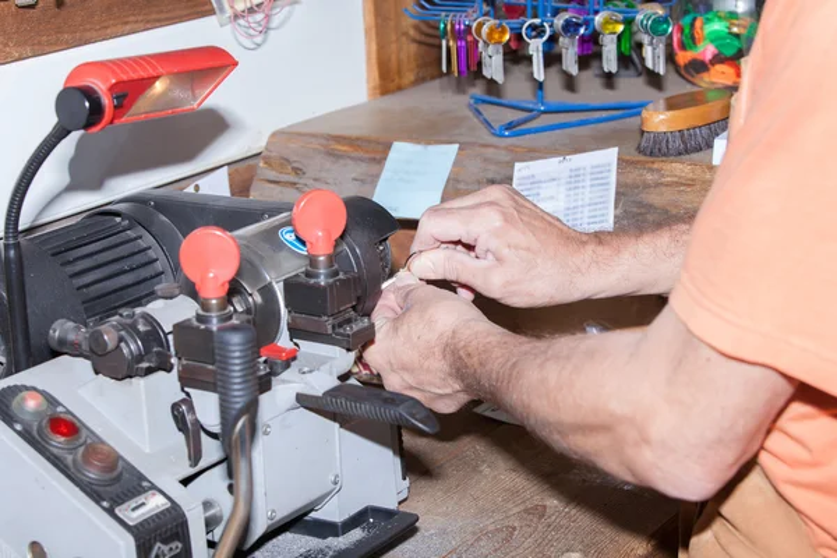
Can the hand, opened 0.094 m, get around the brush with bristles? yes
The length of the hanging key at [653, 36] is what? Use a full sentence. End to end, the hanging key at [653, 36] spans about 0.08 m.
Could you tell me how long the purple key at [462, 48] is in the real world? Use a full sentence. The object referred to as the purple key at [462, 48] is roughly 0.06 m long.
